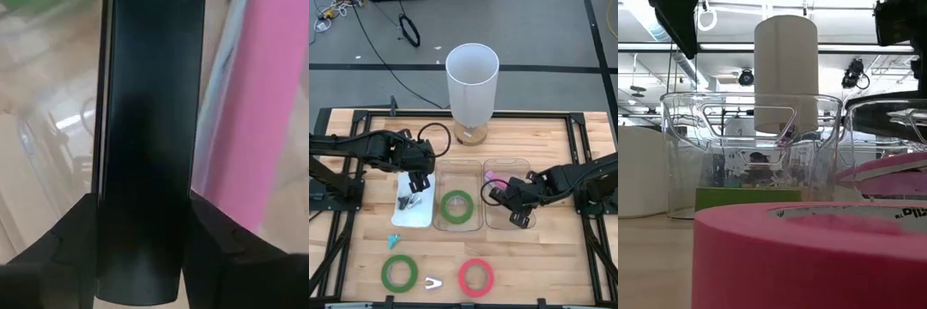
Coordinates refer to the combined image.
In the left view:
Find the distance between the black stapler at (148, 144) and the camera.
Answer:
I'd say 87 mm.
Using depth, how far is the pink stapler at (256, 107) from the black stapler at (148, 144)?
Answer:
I get 96 mm.
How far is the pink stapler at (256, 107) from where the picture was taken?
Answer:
The camera is 163 mm from the pink stapler at (256, 107).
